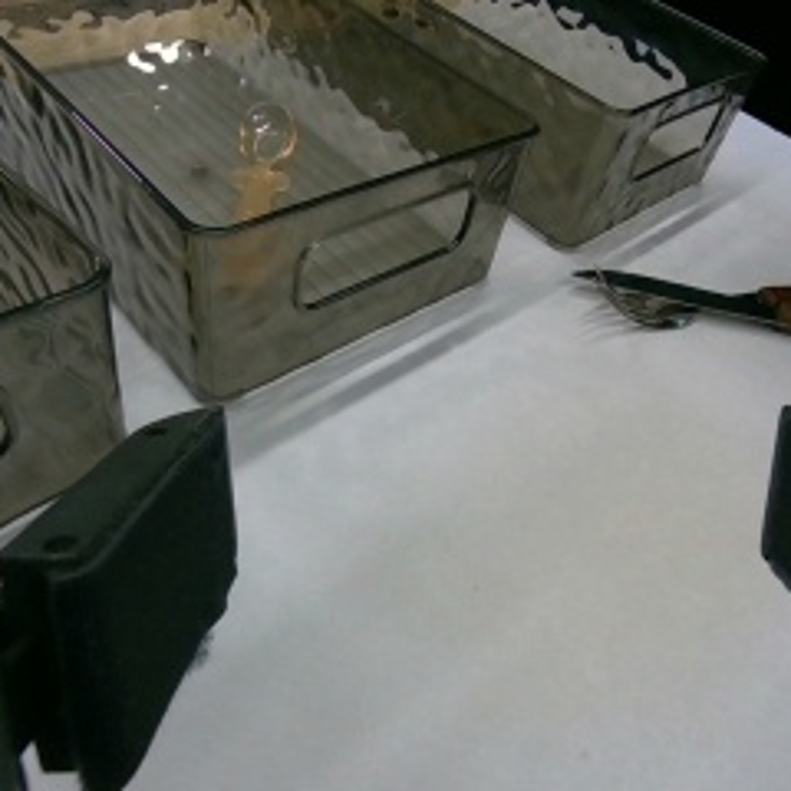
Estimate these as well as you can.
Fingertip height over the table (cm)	11.6
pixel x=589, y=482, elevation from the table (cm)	0.0
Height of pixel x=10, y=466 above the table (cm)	2.7
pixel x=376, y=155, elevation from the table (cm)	1.6
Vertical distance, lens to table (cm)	20.1
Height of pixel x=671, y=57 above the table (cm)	5.4
